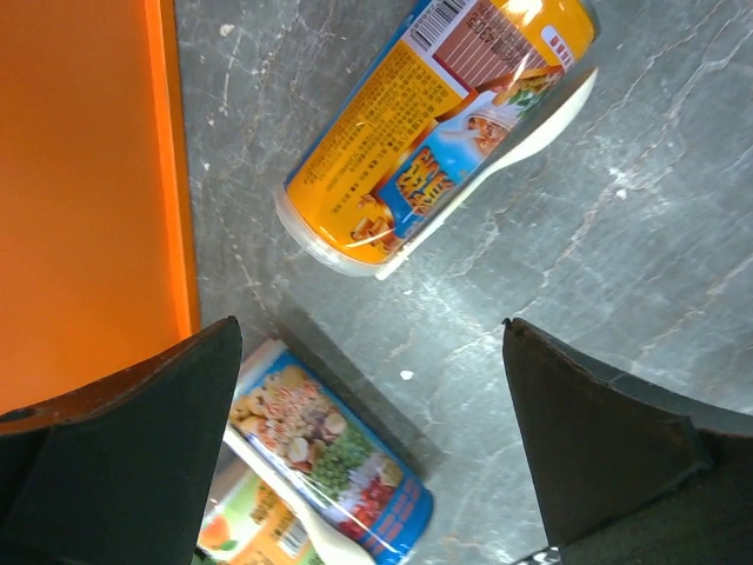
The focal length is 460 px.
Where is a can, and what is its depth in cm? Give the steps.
Pixel: (310, 436)
Edge pixels: (297, 488), (362, 423)
Size in the image = sqrt((362 - 297)**2 + (488 - 423)**2) = 92 px
Actual size ~ 5.2 cm
Depth = focal length * actual size / size in the image = 460 * 5.2 / 92 = 26.0 cm
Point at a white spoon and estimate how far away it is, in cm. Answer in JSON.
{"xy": [338, 547], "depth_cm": 24.3}
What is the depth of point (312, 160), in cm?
20.1
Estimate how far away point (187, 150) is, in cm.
27.9
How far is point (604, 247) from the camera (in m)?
0.235
